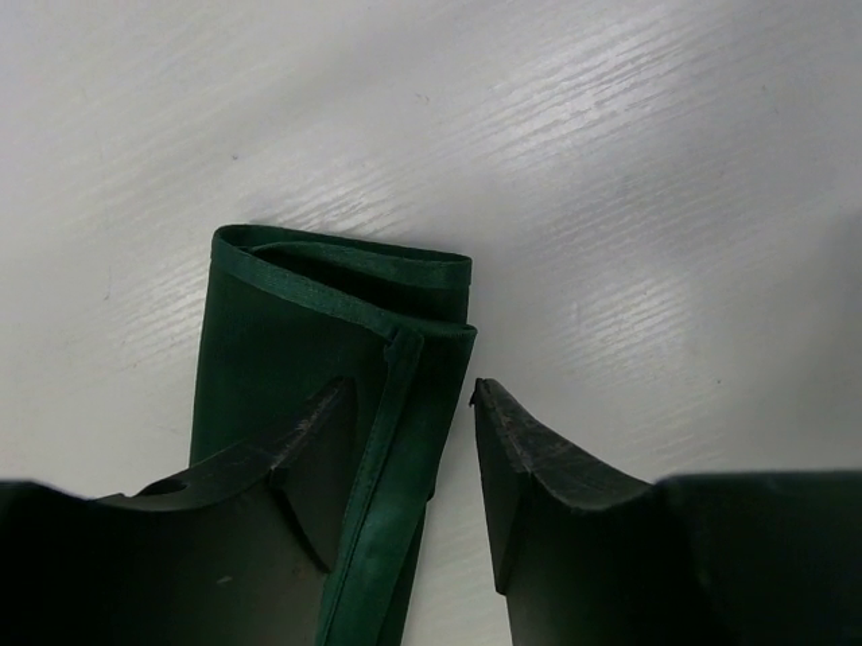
In this image, the fabric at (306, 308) sits on the gripper's left.
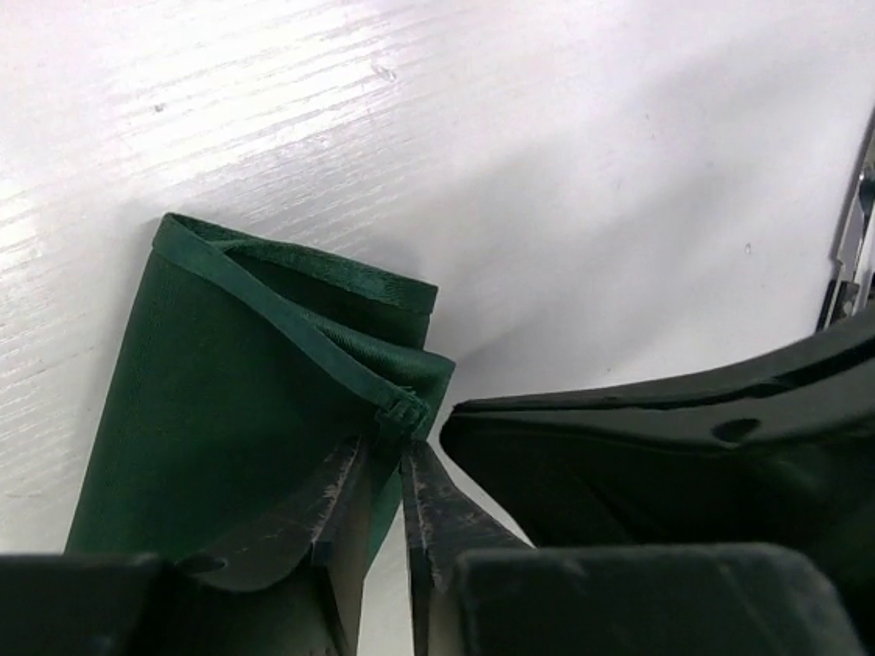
In this image, the fabric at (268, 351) sits on the gripper's left.
